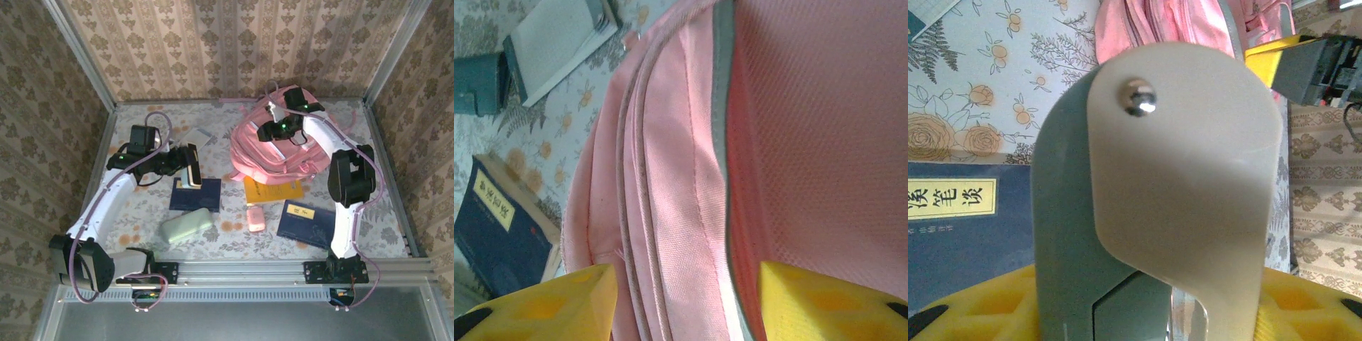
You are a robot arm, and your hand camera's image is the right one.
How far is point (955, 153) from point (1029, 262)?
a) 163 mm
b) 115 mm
b) 115 mm
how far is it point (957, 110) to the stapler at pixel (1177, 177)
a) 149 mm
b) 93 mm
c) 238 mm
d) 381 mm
c) 238 mm
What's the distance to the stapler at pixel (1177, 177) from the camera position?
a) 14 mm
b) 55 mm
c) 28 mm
b) 55 mm
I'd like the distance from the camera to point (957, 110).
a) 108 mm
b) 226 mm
b) 226 mm
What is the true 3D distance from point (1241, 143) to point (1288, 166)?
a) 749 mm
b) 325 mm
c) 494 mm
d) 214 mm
a) 749 mm
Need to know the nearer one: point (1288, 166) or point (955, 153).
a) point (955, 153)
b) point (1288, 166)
a) point (955, 153)
